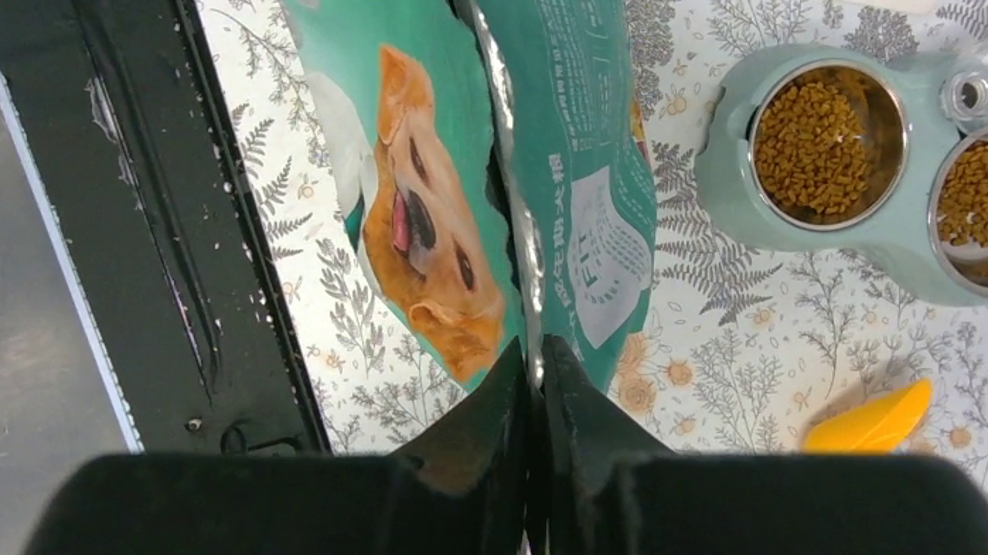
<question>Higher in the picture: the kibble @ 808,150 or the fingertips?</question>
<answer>the kibble @ 808,150</answer>
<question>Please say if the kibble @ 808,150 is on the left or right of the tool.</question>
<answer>right</answer>
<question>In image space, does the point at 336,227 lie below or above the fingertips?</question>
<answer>above</answer>
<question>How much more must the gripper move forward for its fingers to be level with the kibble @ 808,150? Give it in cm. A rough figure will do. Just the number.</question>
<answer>28</answer>
